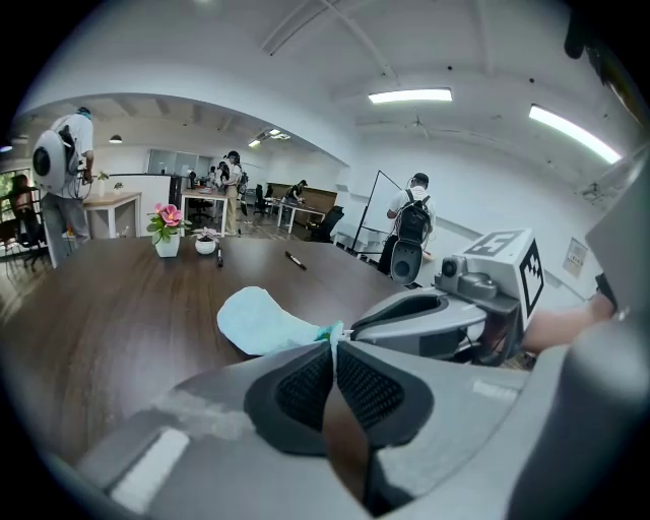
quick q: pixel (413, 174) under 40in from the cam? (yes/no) No
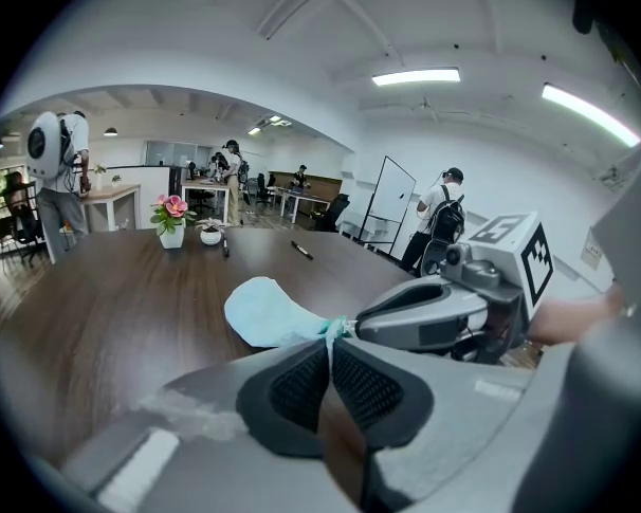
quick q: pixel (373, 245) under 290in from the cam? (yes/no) Yes
